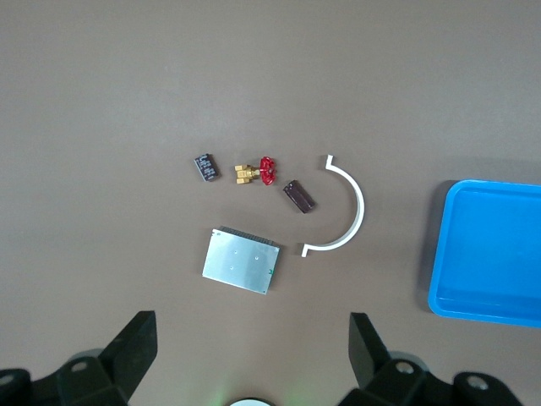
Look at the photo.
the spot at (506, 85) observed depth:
0.573 m
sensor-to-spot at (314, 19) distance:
0.579 m
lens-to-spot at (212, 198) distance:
0.646 m
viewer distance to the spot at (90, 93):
0.630 m
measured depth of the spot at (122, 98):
0.627 m
